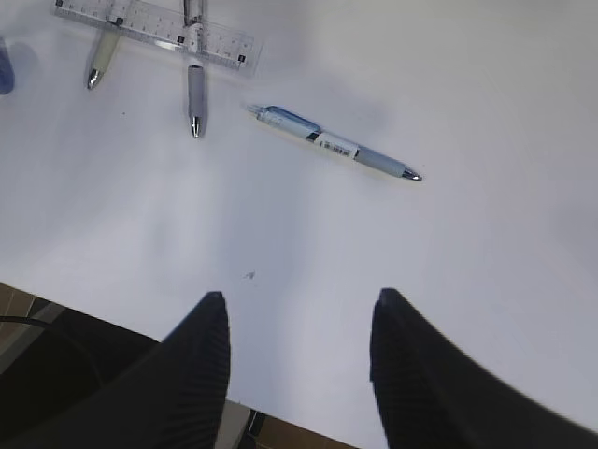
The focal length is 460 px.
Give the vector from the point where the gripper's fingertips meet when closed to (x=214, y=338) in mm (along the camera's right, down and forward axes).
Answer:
(-18, 3, -20)

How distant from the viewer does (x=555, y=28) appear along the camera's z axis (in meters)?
0.367

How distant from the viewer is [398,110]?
0.367 m

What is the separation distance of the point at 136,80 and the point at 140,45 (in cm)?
2.9

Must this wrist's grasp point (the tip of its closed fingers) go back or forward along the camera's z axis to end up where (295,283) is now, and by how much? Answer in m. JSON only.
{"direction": "forward", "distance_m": 0.242}

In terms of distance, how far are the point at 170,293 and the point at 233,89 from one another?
6.69 inches

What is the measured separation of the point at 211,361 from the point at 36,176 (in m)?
0.336

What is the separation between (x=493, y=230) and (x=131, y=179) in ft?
0.949

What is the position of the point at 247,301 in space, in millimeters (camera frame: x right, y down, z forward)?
(-43, 75, 363)

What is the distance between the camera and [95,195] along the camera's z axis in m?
0.367

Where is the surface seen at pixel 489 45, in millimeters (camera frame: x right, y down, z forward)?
(149, -128, 367)

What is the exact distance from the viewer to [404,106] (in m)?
0.367

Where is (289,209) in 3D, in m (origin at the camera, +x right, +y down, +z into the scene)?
(-0.009, 0.002, 0.365)

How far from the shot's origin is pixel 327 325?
361 mm

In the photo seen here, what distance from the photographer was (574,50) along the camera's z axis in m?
0.366

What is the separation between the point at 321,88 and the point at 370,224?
116 millimetres

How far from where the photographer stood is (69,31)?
1.221ft

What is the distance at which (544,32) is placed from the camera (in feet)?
1.204

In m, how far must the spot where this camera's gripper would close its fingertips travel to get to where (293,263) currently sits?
0.243

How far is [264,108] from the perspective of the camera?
0.362 m

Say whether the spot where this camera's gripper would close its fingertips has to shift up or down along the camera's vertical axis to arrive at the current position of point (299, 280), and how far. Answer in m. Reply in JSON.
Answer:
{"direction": "down", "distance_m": 0.033}
